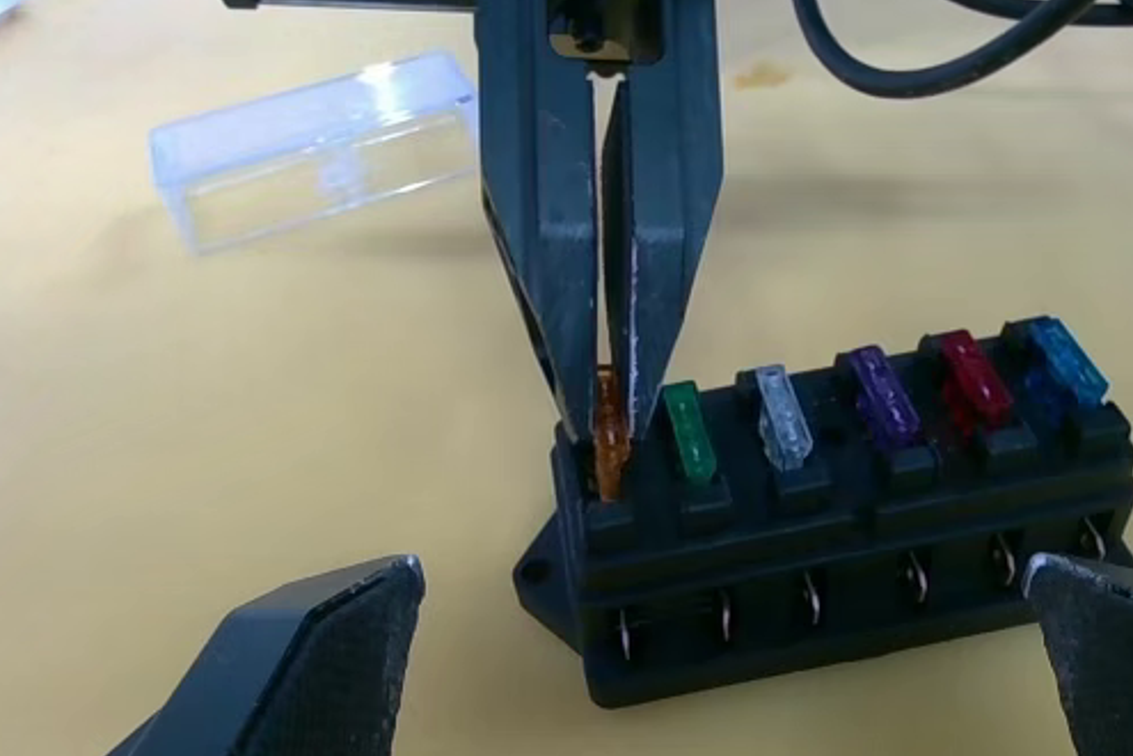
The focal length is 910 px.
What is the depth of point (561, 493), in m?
0.15
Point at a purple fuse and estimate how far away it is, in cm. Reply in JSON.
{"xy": [884, 397], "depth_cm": 14.8}
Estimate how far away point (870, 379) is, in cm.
15.1
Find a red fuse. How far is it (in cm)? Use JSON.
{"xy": [971, 376], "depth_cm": 14.9}
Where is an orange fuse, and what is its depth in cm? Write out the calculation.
Location: (609, 450)
Opposite edges: (612, 367), (612, 500)
Size in the image = 500 − 367 = 133 px
True size ≈ 2.1 cm
Depth = focal length × true size ÷ size in the image = 910 × 2.1 ÷ 133 = 14.4 cm
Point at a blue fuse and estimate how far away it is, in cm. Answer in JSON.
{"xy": [1051, 365], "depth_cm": 15.0}
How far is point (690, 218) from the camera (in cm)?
13.1
